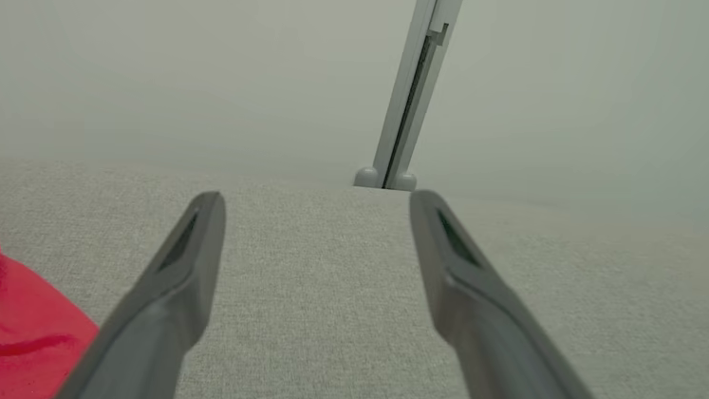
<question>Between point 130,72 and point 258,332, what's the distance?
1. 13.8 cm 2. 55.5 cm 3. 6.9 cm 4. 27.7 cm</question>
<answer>2</answer>
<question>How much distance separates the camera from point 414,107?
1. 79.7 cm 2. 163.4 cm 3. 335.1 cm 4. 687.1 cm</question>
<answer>1</answer>
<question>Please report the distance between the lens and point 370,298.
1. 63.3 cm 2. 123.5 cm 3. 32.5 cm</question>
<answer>3</answer>
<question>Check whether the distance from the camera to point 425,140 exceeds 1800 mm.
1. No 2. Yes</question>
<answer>1</answer>
